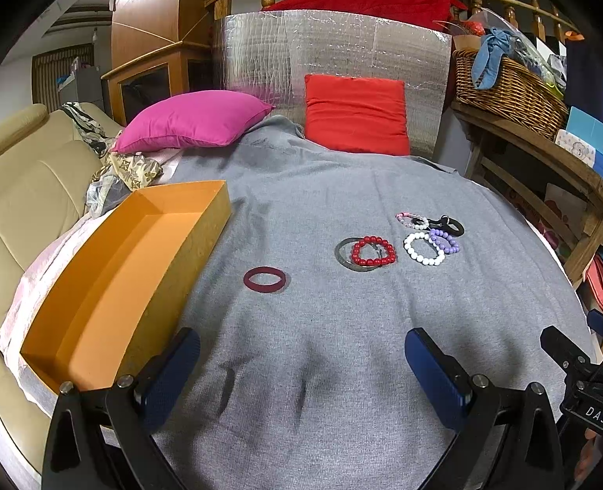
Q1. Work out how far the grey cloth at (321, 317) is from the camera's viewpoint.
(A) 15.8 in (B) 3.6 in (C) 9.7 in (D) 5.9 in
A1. (C) 9.7 in

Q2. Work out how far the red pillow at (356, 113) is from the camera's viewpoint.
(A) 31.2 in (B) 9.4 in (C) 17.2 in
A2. (A) 31.2 in

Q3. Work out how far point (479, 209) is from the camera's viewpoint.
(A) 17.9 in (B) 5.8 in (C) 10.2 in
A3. (A) 17.9 in

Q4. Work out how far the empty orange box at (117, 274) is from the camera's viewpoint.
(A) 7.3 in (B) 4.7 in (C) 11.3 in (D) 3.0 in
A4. (C) 11.3 in

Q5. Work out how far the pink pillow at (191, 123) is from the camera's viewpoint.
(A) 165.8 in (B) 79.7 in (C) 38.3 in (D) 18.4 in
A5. (D) 18.4 in

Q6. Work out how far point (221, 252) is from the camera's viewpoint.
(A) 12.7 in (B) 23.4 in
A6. (A) 12.7 in

